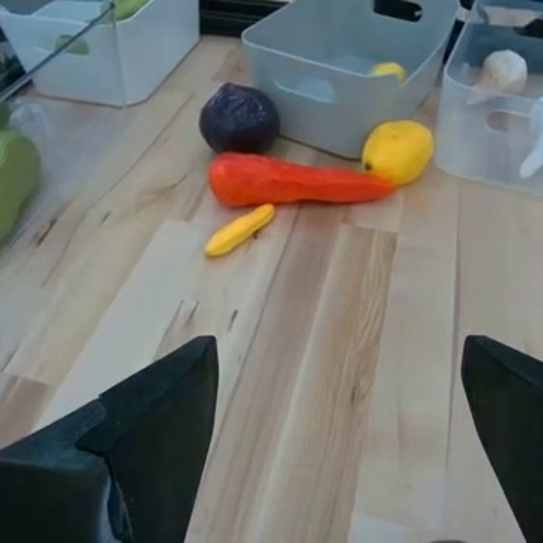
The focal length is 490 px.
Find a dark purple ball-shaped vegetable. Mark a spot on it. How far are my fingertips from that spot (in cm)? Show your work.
Where the fingertips would meet: pixel (341, 362), depth ≈ 11.0 cm
Dark purple ball-shaped vegetable: pixel (239, 113), depth ≈ 38.7 cm
Ahead = object depth − fingertip depth = 38.7 − 11.0 = 27.7 cm
Right of the fingertips ≈ -5.5 cm
Down from the fingertips ≈ -14.8 cm
Straight-line distance = √(ahead² + right² + down²) = √(27.7² + (-5.5)² + (-14.8)²) = 31.9 cm
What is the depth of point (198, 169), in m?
0.418
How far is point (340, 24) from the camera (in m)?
0.528
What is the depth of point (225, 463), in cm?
25.3
